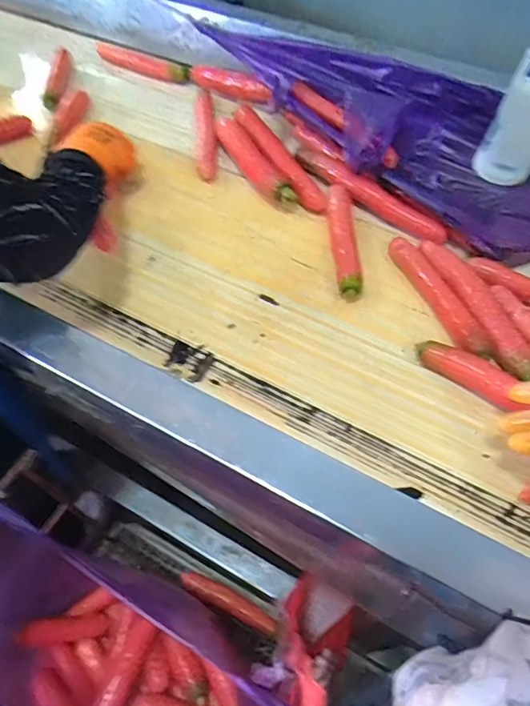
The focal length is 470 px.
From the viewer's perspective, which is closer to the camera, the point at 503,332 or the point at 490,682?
the point at 490,682

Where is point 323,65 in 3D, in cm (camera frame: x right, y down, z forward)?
(10.3, -51.2, 83.3)

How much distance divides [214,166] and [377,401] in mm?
503

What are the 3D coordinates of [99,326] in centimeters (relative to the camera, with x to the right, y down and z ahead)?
(-22.2, -3.5, 63.0)

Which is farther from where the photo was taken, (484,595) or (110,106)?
(110,106)

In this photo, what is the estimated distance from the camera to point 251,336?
2.064ft

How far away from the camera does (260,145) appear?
804mm

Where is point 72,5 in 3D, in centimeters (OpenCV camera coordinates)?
(-44.6, -80.6, 108.5)

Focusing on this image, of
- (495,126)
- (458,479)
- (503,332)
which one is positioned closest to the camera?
(458,479)

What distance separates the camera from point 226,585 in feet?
2.146

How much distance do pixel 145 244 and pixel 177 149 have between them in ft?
0.773

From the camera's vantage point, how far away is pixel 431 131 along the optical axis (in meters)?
0.754

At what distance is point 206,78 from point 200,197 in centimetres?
33.5

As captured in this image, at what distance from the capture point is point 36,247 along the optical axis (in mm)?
497

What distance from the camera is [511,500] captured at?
0.505 meters

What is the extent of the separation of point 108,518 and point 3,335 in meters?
0.302

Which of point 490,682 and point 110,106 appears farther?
point 110,106

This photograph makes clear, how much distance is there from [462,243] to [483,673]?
62.2cm

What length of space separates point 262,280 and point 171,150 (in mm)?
352

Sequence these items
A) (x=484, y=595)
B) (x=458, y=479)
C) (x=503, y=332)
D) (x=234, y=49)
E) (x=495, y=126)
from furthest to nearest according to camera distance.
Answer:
(x=234, y=49) > (x=495, y=126) > (x=503, y=332) > (x=458, y=479) > (x=484, y=595)

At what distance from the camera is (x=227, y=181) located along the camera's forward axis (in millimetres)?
813

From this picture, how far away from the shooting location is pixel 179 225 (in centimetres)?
74.9

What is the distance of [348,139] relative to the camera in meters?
0.767
